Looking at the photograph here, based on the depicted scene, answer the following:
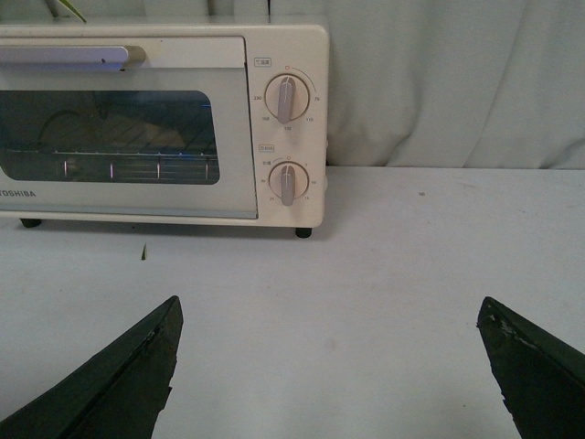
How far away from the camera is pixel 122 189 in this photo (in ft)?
1.183

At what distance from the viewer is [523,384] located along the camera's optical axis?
82 mm

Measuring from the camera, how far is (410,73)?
47.3 cm

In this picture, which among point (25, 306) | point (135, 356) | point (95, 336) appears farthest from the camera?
point (25, 306)

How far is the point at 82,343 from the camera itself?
279mm

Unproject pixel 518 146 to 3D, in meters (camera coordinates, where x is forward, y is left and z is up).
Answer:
(0.531, -0.332, 0.114)

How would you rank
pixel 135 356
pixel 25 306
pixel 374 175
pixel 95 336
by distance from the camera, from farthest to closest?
1. pixel 374 175
2. pixel 25 306
3. pixel 95 336
4. pixel 135 356

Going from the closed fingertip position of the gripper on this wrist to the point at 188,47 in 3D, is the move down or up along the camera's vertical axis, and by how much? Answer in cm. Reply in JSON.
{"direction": "up", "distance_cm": 15.9}

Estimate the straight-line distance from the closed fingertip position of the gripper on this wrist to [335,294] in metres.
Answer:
0.231

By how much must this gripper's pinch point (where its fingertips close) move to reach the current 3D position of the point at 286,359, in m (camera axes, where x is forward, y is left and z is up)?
(0.166, 0.013, -0.077)

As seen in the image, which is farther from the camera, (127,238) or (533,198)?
(533,198)

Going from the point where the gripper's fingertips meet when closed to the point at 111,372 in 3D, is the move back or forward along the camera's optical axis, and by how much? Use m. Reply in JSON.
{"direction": "back", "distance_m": 0.032}

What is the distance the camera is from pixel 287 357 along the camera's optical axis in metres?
0.269

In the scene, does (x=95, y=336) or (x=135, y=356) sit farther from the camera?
(x=95, y=336)

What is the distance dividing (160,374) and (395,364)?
217 millimetres

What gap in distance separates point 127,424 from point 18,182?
1.286ft

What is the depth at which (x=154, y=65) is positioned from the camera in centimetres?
28.9

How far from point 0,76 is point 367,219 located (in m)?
0.380

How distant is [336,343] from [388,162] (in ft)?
1.183

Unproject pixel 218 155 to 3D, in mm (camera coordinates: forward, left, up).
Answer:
(331, 67, 62)

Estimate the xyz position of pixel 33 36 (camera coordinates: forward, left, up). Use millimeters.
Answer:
(284, 205, 148)

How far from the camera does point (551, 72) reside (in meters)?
0.462

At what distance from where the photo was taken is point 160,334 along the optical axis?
0.084 m

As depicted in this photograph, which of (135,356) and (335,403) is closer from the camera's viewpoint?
(135,356)

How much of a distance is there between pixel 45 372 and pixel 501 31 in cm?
57.4

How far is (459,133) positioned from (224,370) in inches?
17.81

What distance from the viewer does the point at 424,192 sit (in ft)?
1.622
